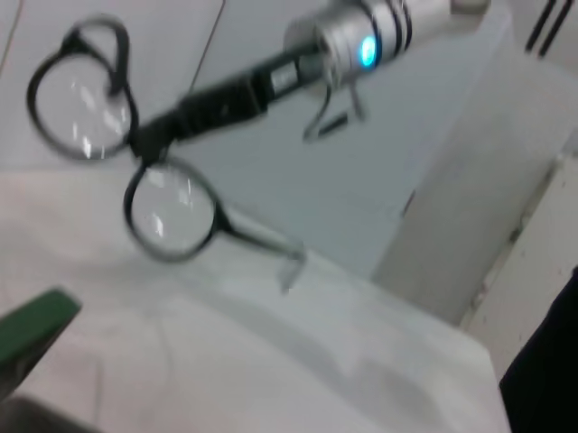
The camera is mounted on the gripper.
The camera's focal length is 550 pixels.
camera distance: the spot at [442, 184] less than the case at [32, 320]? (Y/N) N.
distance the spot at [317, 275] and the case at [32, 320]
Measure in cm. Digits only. 53.7
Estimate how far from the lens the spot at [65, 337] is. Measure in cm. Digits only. 36.9
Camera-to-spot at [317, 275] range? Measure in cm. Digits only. 74.8
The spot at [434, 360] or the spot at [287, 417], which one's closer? spot at [287, 417]
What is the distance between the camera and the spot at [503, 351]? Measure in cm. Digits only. 168.2
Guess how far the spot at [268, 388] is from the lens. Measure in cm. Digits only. 42.7
